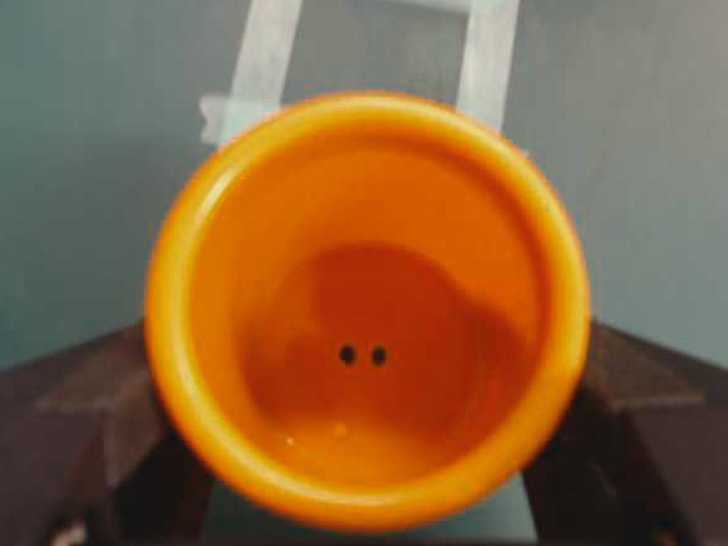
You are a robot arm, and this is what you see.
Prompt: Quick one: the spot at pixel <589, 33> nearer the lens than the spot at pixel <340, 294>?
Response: No

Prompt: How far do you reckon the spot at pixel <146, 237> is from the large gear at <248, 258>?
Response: No large gear in view, so I can't say.

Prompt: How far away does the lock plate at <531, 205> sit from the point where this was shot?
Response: I don't see the lock plate anywhere in the frame.

